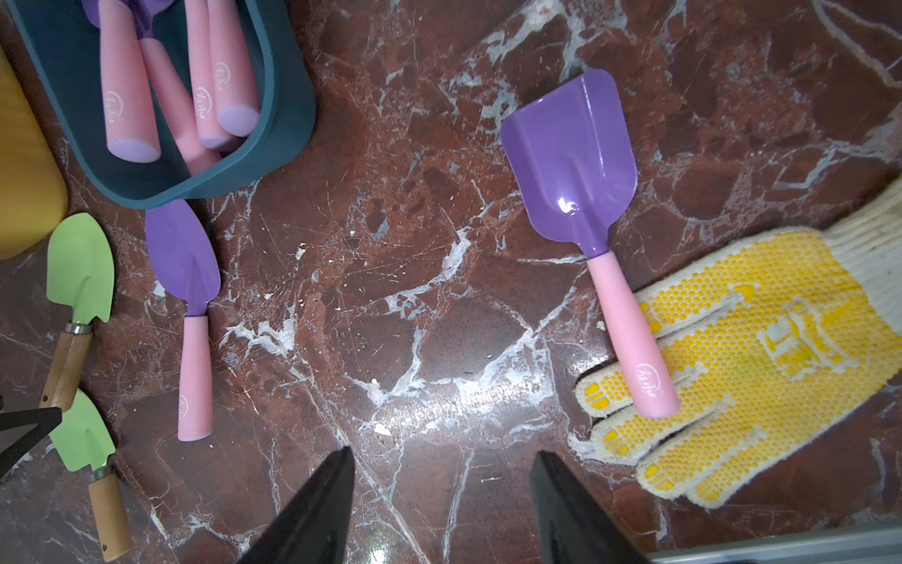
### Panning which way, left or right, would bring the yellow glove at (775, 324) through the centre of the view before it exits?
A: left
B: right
B

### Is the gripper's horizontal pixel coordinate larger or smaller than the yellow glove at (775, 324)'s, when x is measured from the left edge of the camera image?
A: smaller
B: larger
A

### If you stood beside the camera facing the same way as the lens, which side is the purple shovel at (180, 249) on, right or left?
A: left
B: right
A

